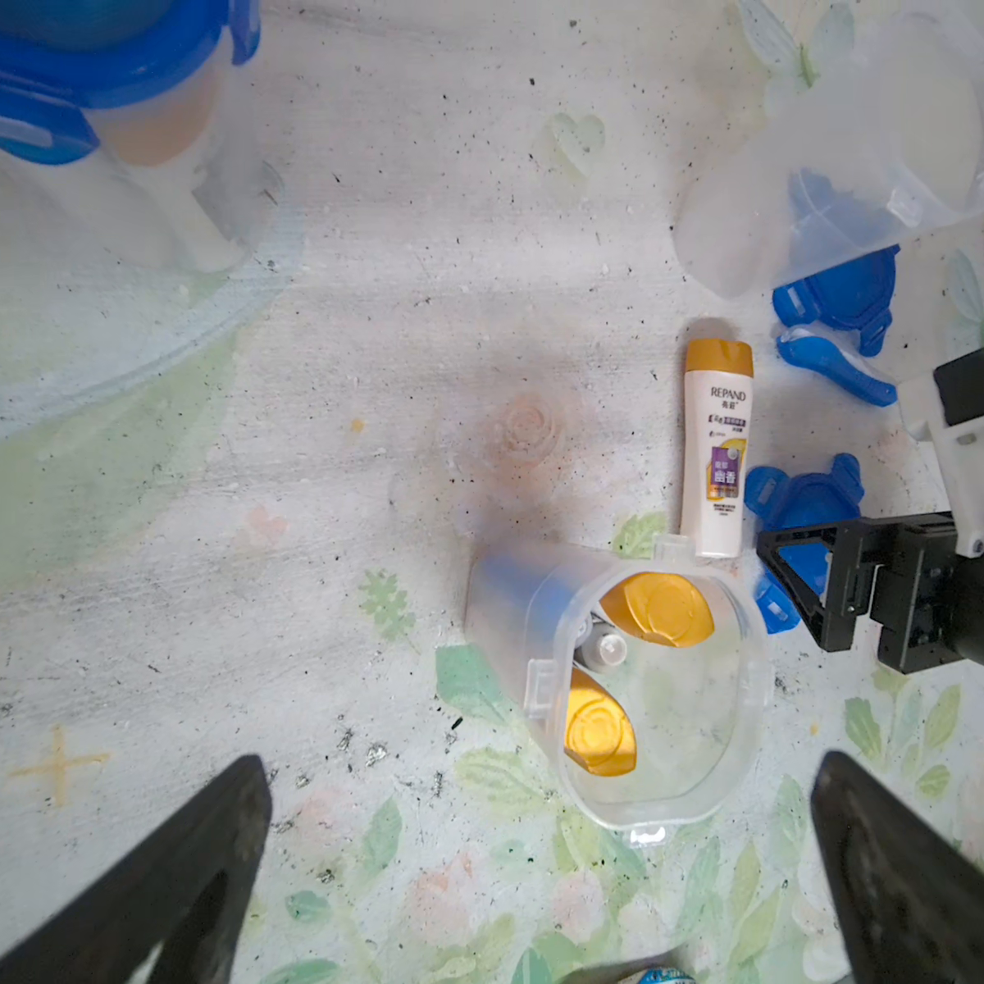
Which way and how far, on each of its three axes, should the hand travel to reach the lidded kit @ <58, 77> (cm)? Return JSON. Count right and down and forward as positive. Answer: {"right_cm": -9.9, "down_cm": -10.5, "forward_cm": 7.2}
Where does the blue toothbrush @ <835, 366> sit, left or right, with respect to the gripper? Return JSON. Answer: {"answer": "right"}
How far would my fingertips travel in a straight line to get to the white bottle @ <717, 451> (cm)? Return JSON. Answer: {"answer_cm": 25.0}
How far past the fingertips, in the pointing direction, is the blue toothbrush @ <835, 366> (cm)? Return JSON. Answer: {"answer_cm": 29.6}
